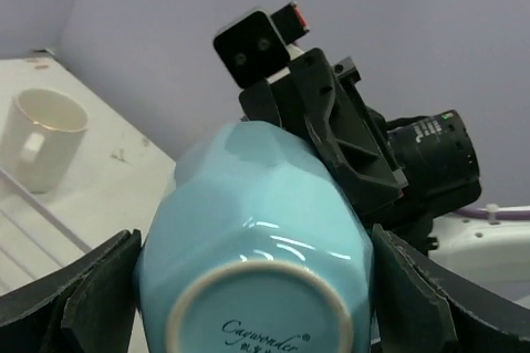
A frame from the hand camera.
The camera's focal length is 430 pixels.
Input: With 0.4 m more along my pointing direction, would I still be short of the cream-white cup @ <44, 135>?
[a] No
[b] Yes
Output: [a] No
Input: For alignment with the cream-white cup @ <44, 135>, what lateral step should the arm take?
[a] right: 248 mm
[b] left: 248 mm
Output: [b] left: 248 mm
